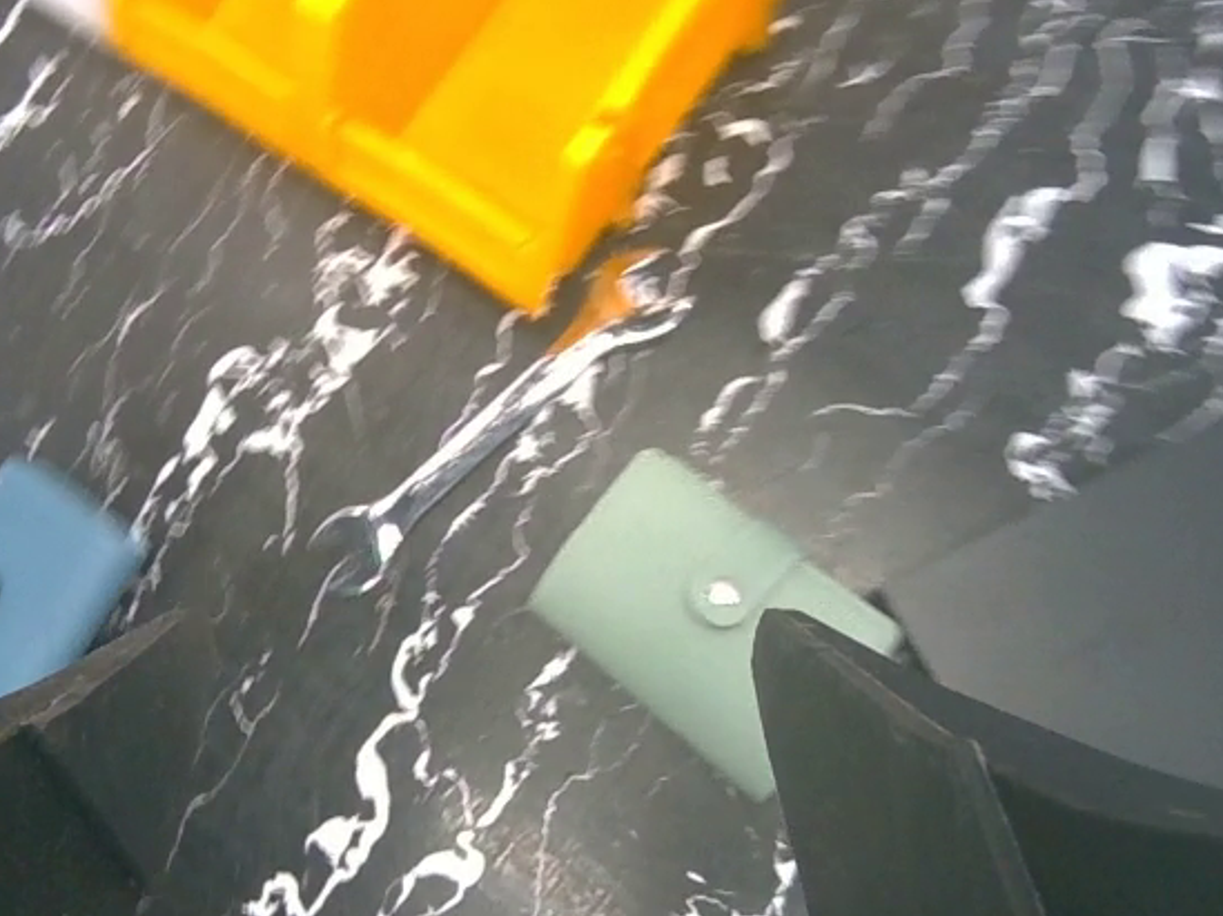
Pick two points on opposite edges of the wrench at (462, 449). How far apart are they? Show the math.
Actual size ≈ 16.2 cm
Endpoints: (341, 556), (650, 287)
Size in pixels = √((650 − 341)² + (556 − 287)²) = 410 px
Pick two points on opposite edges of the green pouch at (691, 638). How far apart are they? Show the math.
Actual size ≈ 7.4 cm
Endpoints: (639, 700), (781, 533)
Size in pixels = √((781 − 639)² + (700 − 533)²) = 219 px
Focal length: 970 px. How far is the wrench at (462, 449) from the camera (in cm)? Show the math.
Distance from the camera = focal length × actual size / size in pixels = 970 × 16.2 / 410 = 38.3 cm
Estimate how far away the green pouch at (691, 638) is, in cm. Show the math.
Distance from the camera = focal length × actual size / size in pixels = 970 × 7.4 / 219 = 32.8 cm
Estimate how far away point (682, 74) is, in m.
0.345
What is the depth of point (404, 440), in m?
0.390
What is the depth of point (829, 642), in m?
0.122
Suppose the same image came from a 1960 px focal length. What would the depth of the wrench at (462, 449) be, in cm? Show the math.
Distance from the camera = focal length × actual size / size in pixels = 1960 × 16.2 / 410 = 77.4 cm
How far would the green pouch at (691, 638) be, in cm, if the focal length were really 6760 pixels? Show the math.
Distance from the camera = focal length × actual size / size in pixels = 6760 × 7.4 / 219 = 228.4 cm
